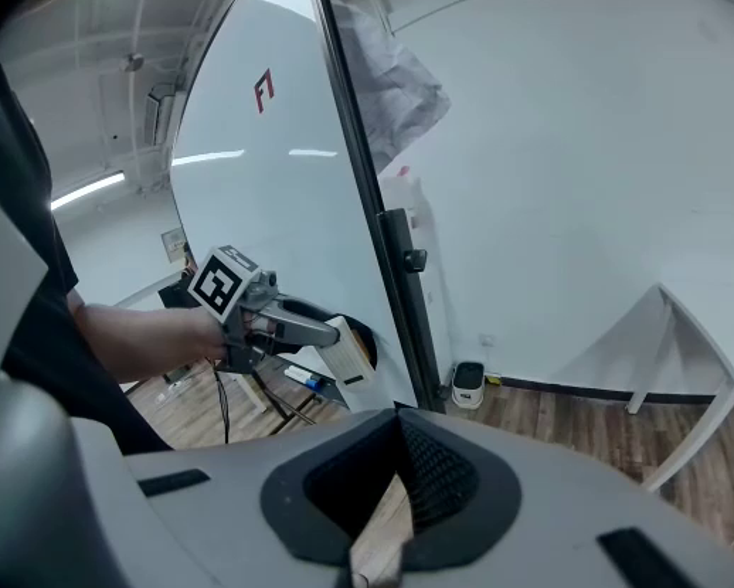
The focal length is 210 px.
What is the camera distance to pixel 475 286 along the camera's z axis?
41.11 inches

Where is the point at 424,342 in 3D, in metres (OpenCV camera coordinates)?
(0.073, 0.062, 0.261)

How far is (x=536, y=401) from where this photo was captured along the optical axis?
94.4cm

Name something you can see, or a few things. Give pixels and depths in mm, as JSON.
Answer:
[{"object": "eraser", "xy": [349, 354], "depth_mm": 286}]

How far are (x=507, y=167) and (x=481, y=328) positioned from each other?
846 millimetres

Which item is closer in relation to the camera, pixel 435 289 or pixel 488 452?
pixel 488 452

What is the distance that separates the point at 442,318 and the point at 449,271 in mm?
280

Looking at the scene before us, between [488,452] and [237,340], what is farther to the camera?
[237,340]

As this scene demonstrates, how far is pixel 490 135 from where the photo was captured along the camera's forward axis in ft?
2.384

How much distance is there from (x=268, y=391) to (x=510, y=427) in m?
1.478

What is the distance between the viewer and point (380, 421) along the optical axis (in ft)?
0.290

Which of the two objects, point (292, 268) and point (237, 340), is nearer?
point (237, 340)

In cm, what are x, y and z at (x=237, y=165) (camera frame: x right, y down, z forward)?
(-26.3, -25.7, 36.7)

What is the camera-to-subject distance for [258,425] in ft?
4.934

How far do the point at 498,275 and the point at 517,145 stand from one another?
0.615 meters

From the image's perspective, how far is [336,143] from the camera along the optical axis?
0.220 m

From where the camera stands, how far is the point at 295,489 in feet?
0.152

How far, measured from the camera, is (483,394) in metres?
1.138
